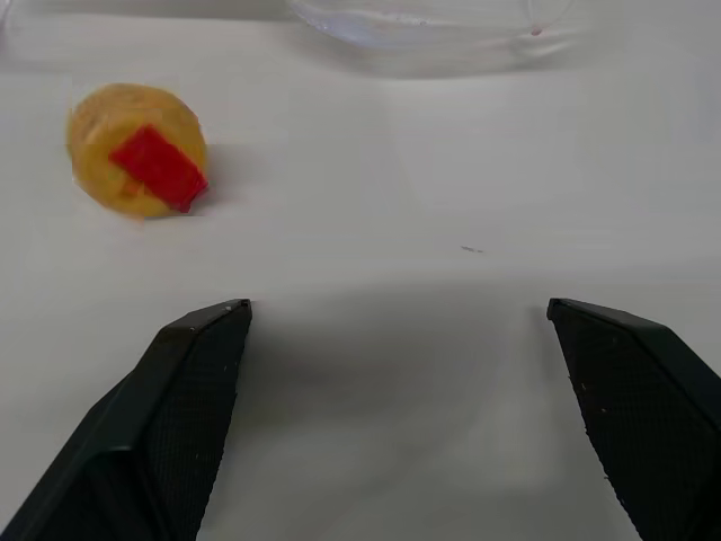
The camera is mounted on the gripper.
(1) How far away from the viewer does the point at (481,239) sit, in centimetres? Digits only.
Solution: 11.5
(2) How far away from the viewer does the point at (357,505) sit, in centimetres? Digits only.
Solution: 8.7
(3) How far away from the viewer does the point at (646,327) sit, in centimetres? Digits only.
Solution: 7.4
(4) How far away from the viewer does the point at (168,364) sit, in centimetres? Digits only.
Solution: 6.7
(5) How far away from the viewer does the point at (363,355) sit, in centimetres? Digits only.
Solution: 10.0
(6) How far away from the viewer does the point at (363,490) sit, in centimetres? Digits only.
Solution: 8.8
